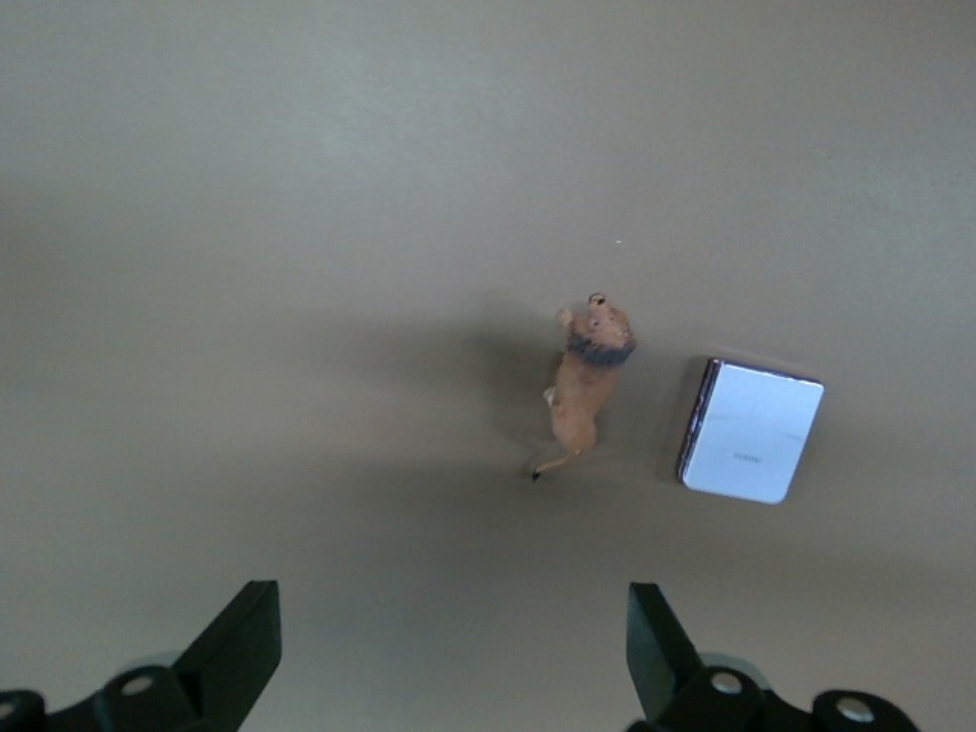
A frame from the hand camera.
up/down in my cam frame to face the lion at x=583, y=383 Up
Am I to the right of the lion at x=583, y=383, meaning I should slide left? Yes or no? No
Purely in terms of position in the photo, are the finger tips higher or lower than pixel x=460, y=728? Higher
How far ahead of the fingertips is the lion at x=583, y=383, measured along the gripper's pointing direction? About 164 millimetres
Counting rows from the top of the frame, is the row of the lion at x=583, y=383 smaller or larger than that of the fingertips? Smaller
